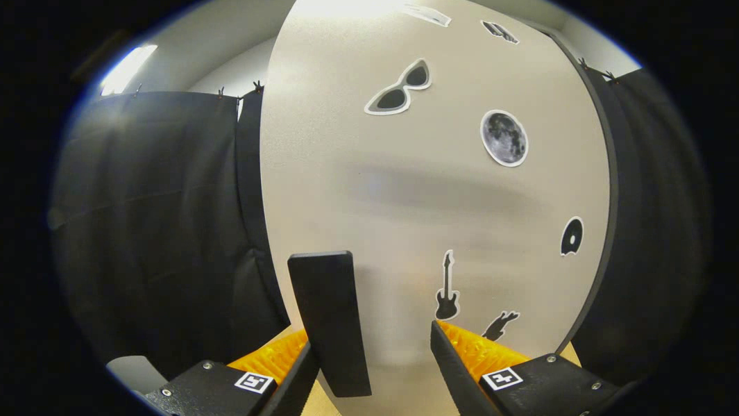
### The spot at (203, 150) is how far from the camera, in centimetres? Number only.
83.6

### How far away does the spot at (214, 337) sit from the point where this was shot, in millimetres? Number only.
664

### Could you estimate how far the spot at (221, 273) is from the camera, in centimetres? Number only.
79.8

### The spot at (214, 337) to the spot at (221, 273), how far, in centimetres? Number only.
34.9

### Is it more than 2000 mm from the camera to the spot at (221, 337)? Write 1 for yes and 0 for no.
0

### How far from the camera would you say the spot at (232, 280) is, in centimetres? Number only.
83.1

